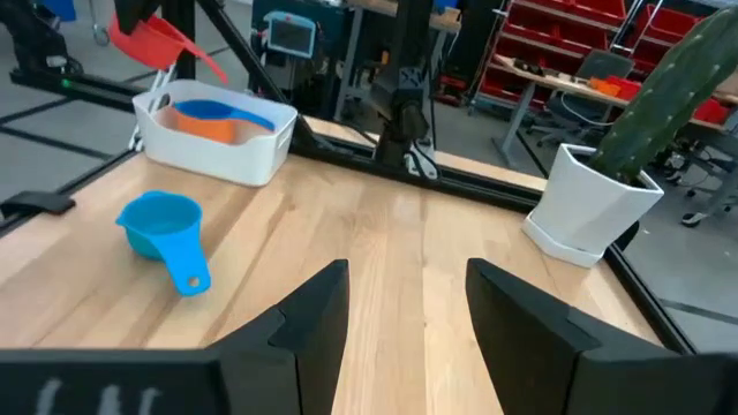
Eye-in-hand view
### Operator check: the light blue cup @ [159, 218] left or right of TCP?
left

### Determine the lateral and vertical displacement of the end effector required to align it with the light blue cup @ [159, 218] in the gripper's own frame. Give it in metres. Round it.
0.23m to the left, then 0.09m down

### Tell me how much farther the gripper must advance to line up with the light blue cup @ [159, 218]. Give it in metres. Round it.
0.27m

